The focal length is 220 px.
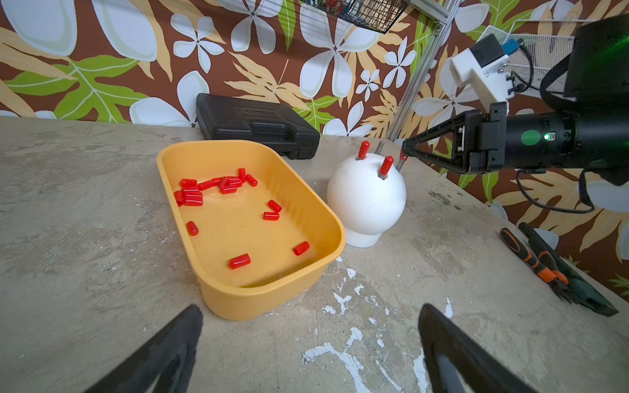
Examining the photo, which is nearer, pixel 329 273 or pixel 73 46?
pixel 329 273

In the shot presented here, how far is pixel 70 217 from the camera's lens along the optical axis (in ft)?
0.81

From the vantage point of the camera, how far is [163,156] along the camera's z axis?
10.72 inches

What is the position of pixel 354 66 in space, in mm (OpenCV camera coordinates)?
(127, -358, 664)

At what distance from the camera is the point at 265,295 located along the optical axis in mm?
179

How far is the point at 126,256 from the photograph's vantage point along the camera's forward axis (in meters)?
0.23

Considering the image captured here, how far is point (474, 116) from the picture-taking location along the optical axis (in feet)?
0.81

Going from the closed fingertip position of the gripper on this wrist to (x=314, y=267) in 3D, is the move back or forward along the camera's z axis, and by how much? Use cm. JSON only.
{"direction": "forward", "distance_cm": 10.8}

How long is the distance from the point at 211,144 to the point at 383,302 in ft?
1.03

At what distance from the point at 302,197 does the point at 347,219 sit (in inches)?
2.69

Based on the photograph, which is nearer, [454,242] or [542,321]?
[542,321]

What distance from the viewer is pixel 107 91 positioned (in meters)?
0.42

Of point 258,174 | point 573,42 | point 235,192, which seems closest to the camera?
point 235,192

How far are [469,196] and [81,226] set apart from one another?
802mm

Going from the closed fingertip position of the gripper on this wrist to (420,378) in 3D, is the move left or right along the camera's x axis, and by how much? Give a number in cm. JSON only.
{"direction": "right", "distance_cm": 10.7}

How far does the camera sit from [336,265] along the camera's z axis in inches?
11.80

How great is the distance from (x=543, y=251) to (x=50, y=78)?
3.231 ft

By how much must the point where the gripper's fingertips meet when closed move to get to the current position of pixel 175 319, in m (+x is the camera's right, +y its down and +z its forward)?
(-0.051, -0.006, -0.013)

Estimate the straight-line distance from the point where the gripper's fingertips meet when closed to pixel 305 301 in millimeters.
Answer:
165

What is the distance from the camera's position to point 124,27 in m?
0.39

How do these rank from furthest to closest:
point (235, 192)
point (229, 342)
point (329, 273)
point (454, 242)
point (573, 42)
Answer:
point (573, 42), point (454, 242), point (235, 192), point (329, 273), point (229, 342)

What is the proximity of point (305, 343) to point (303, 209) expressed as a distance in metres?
0.15

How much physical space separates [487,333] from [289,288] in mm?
273

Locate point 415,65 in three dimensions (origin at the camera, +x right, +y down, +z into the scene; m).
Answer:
(0.366, -0.426, 0.783)

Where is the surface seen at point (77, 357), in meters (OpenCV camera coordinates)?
(-0.175, 0.115, 0.163)

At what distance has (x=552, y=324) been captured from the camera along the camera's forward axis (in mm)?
328
